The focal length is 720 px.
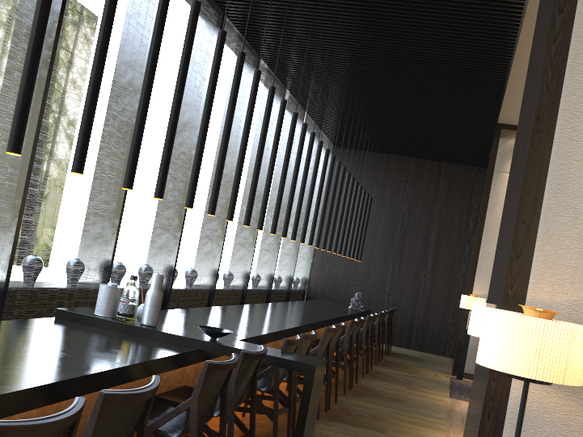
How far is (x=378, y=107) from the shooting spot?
1115 cm

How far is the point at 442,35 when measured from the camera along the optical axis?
750 centimetres

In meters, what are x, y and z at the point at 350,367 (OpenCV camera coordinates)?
(0.69, 1.73, 8.30)

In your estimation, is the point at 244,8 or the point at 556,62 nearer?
the point at 556,62

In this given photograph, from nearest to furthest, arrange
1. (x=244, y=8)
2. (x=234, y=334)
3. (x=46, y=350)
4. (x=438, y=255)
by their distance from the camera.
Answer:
(x=46, y=350) → (x=234, y=334) → (x=244, y=8) → (x=438, y=255)

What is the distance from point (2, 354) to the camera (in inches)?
127

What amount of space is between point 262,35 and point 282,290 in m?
5.91

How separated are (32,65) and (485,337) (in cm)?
211

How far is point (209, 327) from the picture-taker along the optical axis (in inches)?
187

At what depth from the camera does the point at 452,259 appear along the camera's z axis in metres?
14.6

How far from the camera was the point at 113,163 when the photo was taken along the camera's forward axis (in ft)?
21.5

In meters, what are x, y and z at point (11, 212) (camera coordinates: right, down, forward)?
(-1.96, -0.04, 5.04)

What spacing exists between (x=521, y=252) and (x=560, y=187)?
307mm

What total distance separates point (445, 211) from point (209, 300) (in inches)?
274

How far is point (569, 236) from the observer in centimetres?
288

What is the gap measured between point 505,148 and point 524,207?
9.16 m

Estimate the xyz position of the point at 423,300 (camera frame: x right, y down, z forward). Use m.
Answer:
(2.71, 1.69, 14.65)

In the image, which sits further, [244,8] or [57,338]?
[244,8]

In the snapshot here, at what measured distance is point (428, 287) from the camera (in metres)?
14.7

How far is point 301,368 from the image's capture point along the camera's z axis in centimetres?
431

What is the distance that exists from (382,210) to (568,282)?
12186mm

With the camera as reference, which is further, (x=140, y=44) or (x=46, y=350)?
(x=140, y=44)

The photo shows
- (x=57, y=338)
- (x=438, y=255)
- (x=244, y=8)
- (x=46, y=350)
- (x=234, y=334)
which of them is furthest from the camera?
(x=438, y=255)
